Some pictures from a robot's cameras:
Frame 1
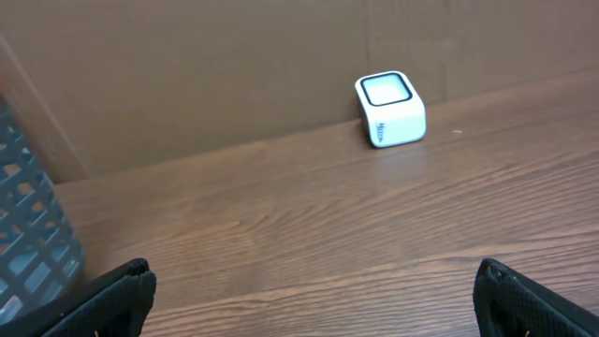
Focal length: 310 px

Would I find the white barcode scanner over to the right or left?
right
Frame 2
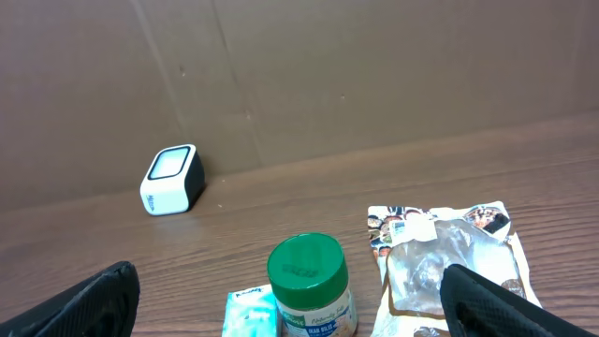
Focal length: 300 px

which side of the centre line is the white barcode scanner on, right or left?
left
